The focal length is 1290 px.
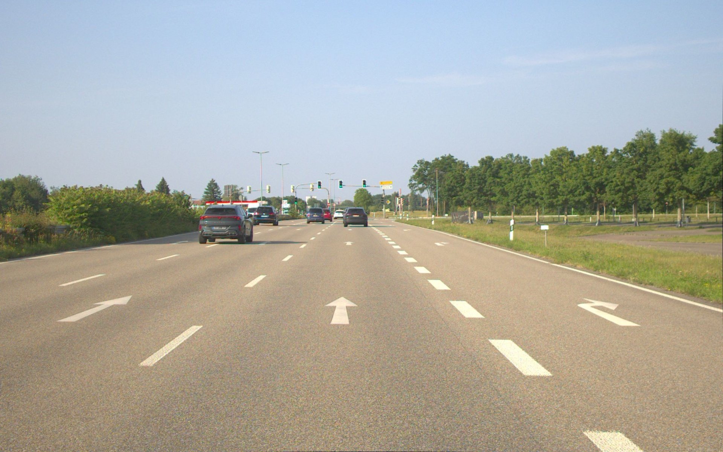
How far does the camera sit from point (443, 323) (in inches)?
671

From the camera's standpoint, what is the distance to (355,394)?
34.8ft

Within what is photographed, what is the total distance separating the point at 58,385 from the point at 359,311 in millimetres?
8138

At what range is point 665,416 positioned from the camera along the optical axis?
31.5 ft

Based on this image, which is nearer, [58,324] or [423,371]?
[423,371]

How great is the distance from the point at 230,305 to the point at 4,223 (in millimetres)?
21915

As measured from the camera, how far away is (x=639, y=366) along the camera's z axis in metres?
12.4

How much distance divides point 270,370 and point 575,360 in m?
3.11

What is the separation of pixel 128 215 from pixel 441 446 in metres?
45.9

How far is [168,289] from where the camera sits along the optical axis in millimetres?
23253

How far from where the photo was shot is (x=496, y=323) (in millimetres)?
17028

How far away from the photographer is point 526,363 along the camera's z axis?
41.3ft

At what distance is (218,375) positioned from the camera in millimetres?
11588

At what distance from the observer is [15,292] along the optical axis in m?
22.4

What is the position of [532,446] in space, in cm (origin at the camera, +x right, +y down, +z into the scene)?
(113, 145, 839)

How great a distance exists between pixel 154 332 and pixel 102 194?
120ft

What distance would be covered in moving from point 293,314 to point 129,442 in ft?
32.2

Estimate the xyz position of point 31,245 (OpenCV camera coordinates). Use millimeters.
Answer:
(-9977, 711, 39280)

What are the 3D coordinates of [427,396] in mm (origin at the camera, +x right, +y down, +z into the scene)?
(566, 1428, 10577)

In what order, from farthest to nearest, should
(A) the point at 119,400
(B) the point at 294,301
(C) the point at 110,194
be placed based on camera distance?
(C) the point at 110,194 > (B) the point at 294,301 > (A) the point at 119,400

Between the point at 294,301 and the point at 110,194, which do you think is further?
the point at 110,194

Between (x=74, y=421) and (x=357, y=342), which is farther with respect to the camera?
(x=357, y=342)

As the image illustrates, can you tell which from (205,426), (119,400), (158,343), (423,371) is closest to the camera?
(205,426)
